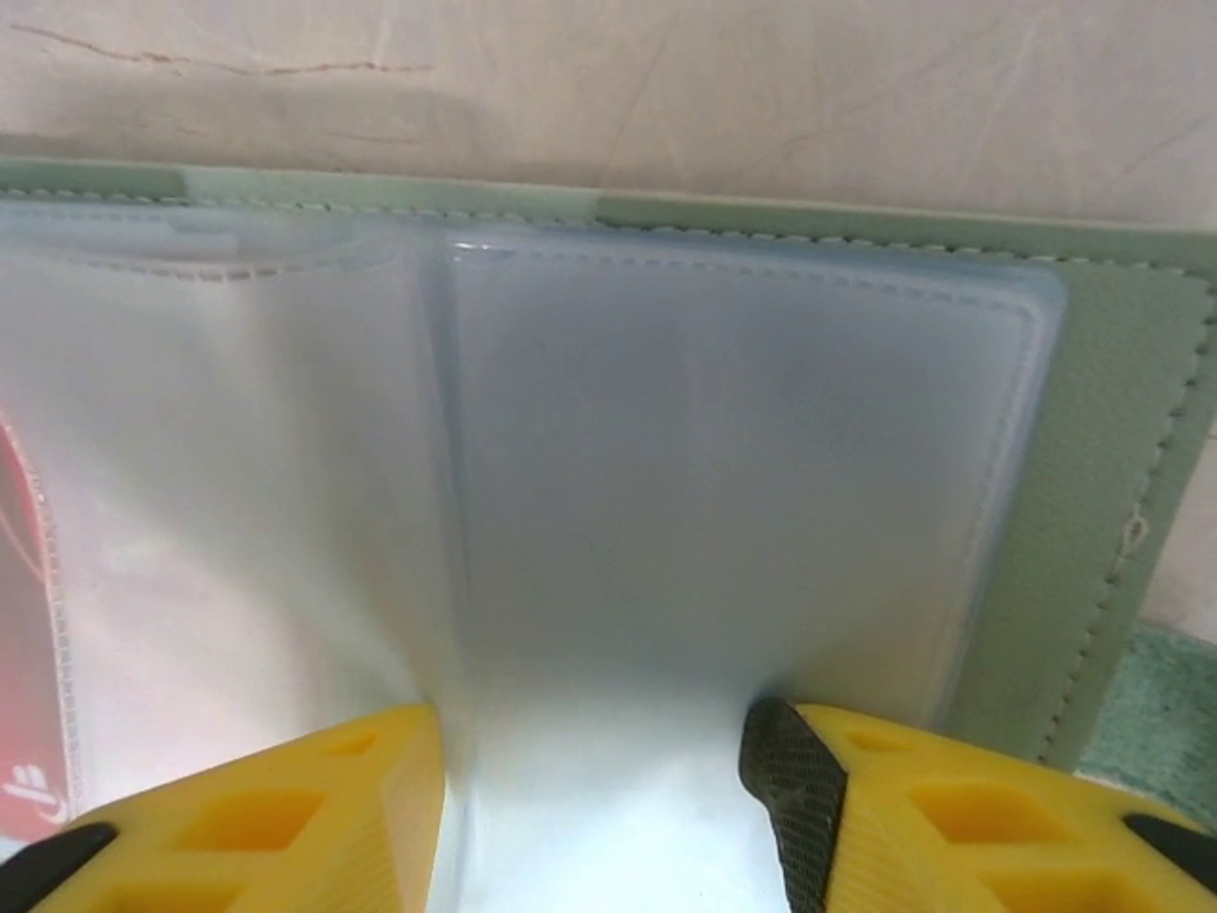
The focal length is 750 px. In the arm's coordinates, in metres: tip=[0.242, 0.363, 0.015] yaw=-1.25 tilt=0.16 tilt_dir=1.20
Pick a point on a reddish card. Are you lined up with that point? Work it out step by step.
Reddish card: at (31, 731)
Going straight down, the gripper lands at: (614, 725)
Offset right in the picture: about -0.082 m
Offset up in the picture: about -0.005 m
Picture right, in the arm's axes = (cos(yaw), sin(yaw)) = (cos(-1.25), sin(-1.25)) = (0.315, -0.949)
Picture up, in the arm's axes = (-sin(yaw), cos(yaw)) = (0.949, 0.315)
Move = offset right * picture right + offset up * picture up = -0.082 * (0.315, -0.949) + (-0.005) * (0.949, 0.315) = (-0.031, 0.076) m
Goal = tip + move = (0.242, 0.363) + (-0.031, 0.076) = (0.211, 0.439) m
Length of the move = sqrt((-0.031)^2 + 0.076^2) = 0.082 m
Lined up (within 0.02 m)? 0.082 >= 0.02, so no
